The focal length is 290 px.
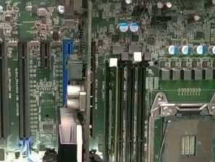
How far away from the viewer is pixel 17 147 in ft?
0.85

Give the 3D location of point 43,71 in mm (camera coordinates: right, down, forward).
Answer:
(-60, -9, 259)

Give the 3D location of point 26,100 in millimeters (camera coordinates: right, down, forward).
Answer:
(-73, 17, 249)

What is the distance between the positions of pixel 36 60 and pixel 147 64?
10.0 cm

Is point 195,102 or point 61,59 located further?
point 195,102

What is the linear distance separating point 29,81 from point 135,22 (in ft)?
0.36

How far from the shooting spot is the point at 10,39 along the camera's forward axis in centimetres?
25.1

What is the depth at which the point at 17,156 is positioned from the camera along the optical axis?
0.26m

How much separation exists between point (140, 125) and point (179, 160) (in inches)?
2.04

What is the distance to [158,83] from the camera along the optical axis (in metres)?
0.28

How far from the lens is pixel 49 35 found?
0.845 ft

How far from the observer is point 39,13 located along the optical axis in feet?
0.83

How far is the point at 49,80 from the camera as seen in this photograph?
0.26 metres

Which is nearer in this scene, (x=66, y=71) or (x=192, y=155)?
(x=66, y=71)

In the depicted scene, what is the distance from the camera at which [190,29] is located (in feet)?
0.92

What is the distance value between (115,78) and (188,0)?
0.10m

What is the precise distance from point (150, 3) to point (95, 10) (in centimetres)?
5.2

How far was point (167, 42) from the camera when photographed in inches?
10.97

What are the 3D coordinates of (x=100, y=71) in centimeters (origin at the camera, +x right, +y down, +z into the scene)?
(-0.7, -1.0, 27.0)

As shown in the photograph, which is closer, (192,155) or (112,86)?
(112,86)

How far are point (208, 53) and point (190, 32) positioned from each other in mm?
26
